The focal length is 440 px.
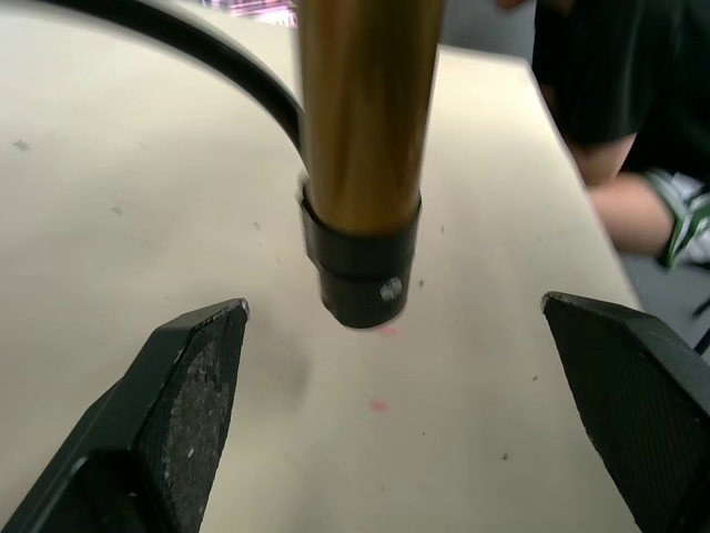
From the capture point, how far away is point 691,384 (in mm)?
61

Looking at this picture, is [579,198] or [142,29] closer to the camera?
[142,29]

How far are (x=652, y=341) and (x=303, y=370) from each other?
11.7 cm

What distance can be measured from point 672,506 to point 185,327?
0.081 m

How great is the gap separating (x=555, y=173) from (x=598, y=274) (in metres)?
0.109

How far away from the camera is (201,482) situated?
0.236 feet

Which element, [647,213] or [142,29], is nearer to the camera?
[142,29]

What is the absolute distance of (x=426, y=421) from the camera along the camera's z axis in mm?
151

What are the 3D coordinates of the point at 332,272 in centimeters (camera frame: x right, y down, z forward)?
(-0.5, 0.2, 10.6)

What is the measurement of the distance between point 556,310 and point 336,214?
0.054 meters

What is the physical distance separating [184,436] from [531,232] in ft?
0.741

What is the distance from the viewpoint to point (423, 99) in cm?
7.9

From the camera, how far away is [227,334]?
3.52 inches

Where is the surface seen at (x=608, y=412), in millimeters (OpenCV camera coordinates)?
(47, 27, 78)

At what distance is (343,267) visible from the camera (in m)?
0.103

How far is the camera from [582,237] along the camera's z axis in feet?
0.815

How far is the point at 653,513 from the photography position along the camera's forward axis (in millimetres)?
66

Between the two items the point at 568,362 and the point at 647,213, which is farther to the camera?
the point at 647,213

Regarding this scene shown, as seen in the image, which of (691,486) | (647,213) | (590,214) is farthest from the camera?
(647,213)

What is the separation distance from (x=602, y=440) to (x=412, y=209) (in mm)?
58

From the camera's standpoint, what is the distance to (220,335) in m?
0.085

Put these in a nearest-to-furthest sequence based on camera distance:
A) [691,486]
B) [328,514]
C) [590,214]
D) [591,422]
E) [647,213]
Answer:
[691,486], [591,422], [328,514], [590,214], [647,213]

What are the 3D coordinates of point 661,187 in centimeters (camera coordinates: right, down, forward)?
(55.2, -14.0, 76.0)
